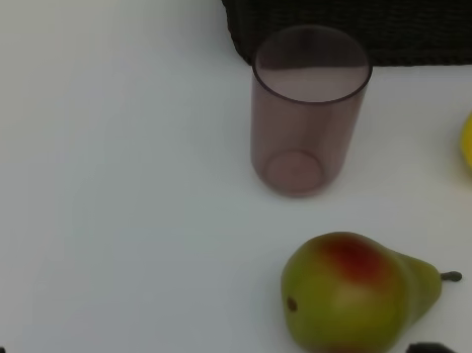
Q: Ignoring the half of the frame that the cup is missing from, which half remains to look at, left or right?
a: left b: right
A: b
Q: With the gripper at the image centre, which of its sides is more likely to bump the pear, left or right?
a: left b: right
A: b
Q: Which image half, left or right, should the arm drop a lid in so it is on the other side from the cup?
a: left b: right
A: a
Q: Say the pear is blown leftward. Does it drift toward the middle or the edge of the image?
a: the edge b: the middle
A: b
